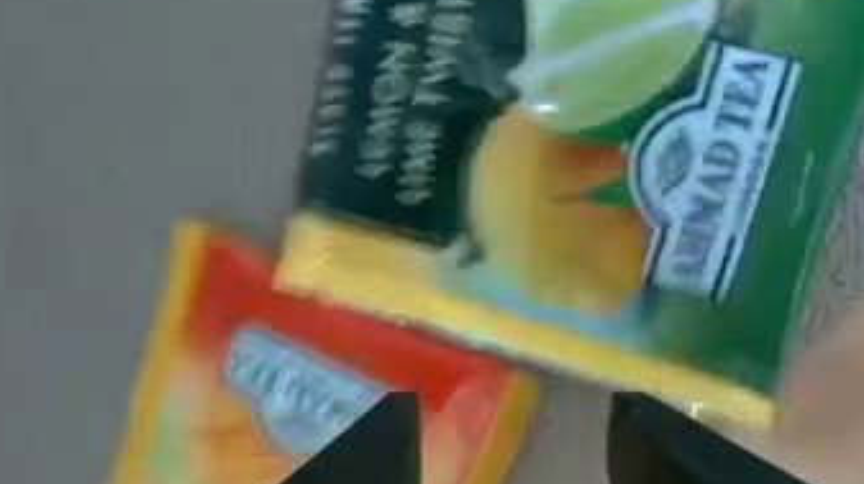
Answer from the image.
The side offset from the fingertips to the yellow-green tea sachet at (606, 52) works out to 1.1 centimetres right.
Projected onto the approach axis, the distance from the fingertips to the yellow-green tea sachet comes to 2.4 centimetres.
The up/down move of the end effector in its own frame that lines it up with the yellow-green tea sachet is 4.7 centimetres up.
